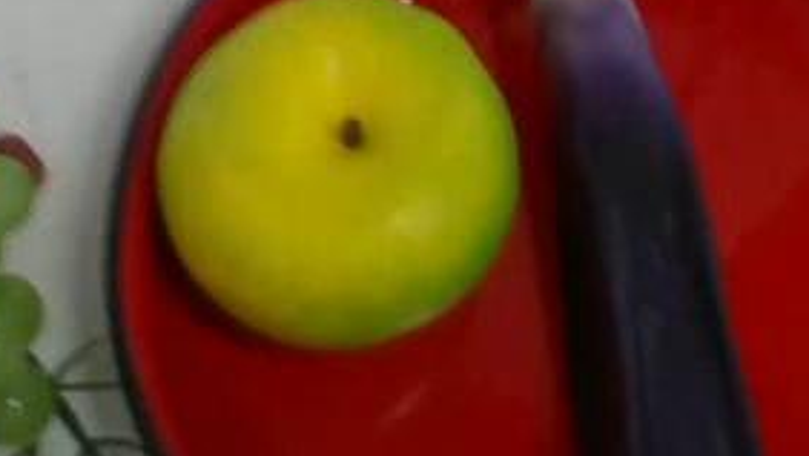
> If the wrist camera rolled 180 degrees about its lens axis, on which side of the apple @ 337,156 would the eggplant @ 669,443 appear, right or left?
left
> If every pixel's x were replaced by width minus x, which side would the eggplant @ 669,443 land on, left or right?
left
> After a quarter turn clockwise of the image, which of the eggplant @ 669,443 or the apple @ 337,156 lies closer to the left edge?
the eggplant
